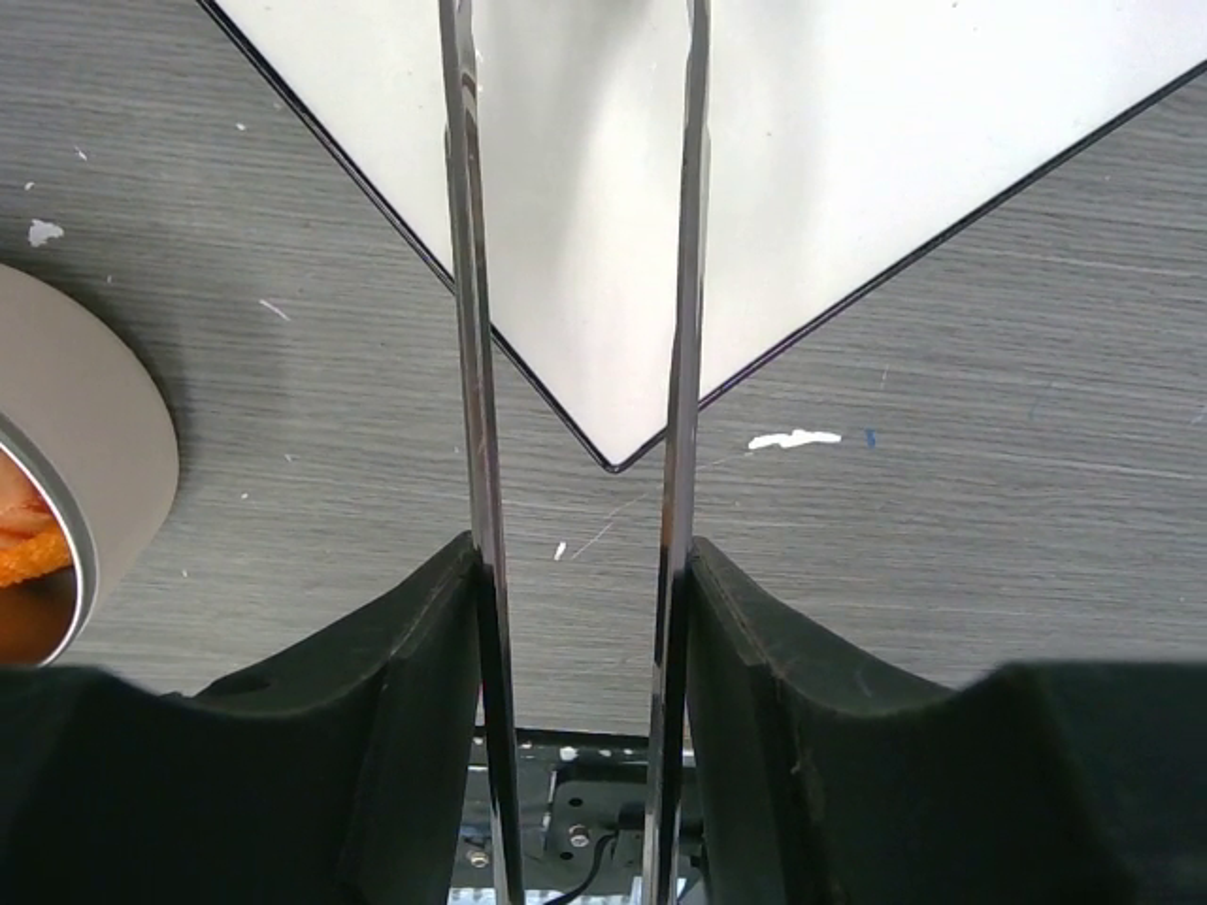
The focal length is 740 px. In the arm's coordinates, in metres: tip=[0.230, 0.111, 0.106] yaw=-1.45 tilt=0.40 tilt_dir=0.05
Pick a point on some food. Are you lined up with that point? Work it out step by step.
Food: pixel (34, 551)
Going straight down, the gripper lands at: (578, 407)
Error right in the image ≈ -0.160 m
Error up in the image ≈ -0.037 m
Image right, in the arm's axes = (cos(yaw), sin(yaw)) = (cos(-1.45), sin(-1.45)) = (0.121, -0.993)
Image up, in the arm's axes = (-sin(yaw), cos(yaw)) = (0.993, 0.121)
Move = error right · image right + error up · image up = -0.160 · (0.121, -0.993) + (-0.037) · (0.993, 0.121) = (-0.056, 0.154) m
Target = tip + move = (0.230, 0.111) + (-0.056, 0.154) = (0.174, 0.265) m
Length of the move = √((-0.056)² + 0.154²) = 0.164 m
Lined up (within 0.02 m)? 0.164 ≥ 0.02, so no
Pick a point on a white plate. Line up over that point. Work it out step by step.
White plate: pixel (877, 121)
Going straight down, the gripper lands at: (578, 407)
Error right in the image ≈ 0.078 m
Error up in the image ≈ 0.076 m
Image right, in the arm's axes = (cos(yaw), sin(yaw)) = (cos(-1.45), sin(-1.45)) = (0.121, -0.993)
Image up, in the arm's axes = (-sin(yaw), cos(yaw)) = (0.993, 0.121)
Move = error right · image right + error up · image up = 0.078 · (0.121, -0.993) + 0.076 · (0.993, 0.121) = (0.085, -0.068) m
Target = tip + move = (0.230, 0.111) + (0.085, -0.068) = (0.315, 0.043) m
Length of the move = √(0.085² + (-0.068)²) = 0.109 m
Lined up before moving (within 0.02 m)? 0.109 ≥ 0.02, so no
